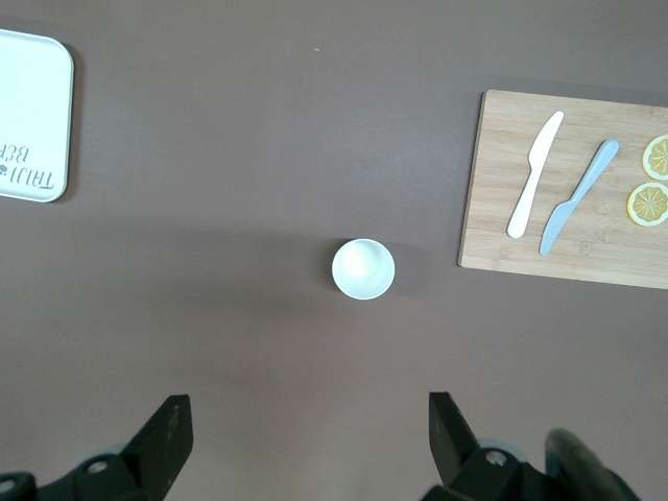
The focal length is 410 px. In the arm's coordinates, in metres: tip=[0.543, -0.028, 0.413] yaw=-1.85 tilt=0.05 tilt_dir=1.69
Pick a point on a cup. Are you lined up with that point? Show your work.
Cup: pixel (362, 265)
Going straight down, the gripper lands at: (337, 262)
Error right in the picture ~ 0.033 m
Error up in the picture ~ -0.013 m
Picture right, in the arm's axes = (cos(yaw), sin(yaw)) = (cos(-1.85), sin(-1.85)) = (-0.276, -0.961)
Picture up, in the arm's axes = (-sin(yaw), cos(yaw)) = (0.961, -0.276)
Move = error right * picture right + error up * picture up = 0.033 * (-0.276, -0.961) + (-0.013) * (0.961, -0.276) = (-0.022, -0.028) m
Goal = tip + move = (0.543, -0.028) + (-0.022, -0.028) = (0.521, -0.056) m
Distance to move = sqrt((-0.022)**2 + (-0.028)**2) = 0.036 m
Lined up (within 0.02 m)? 0.036 >= 0.02, so no
